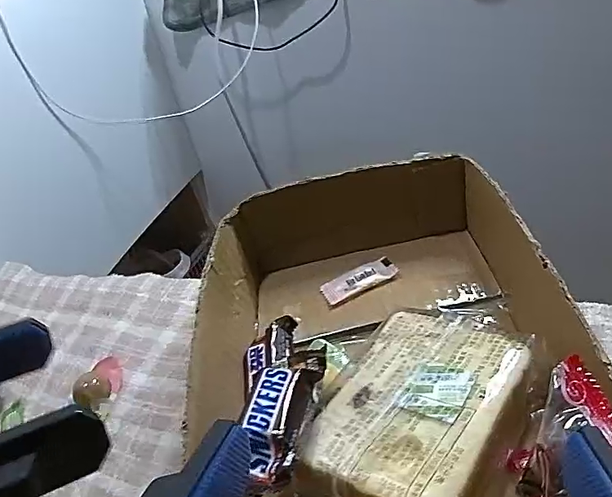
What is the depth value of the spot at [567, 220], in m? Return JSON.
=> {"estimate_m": 0.636}
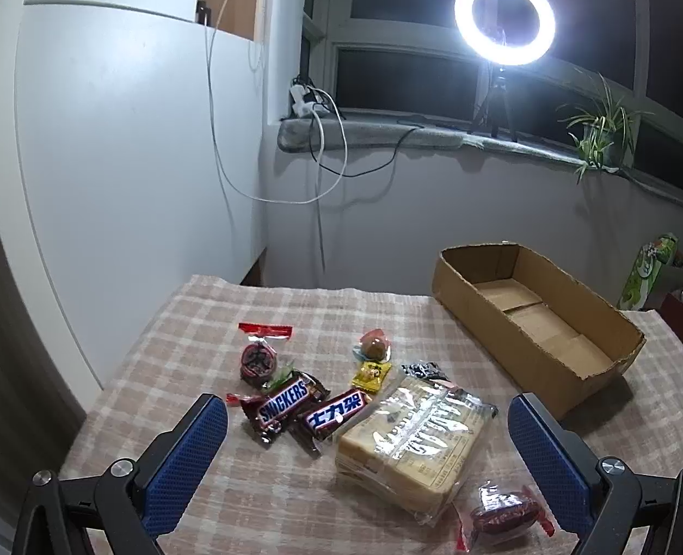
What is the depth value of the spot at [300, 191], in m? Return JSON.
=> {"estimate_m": 0.792}
